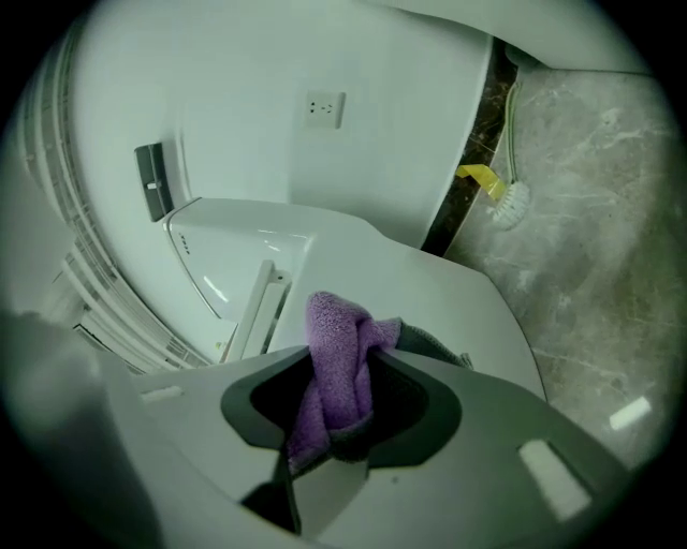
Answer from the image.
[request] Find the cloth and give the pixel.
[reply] x=337, y=360
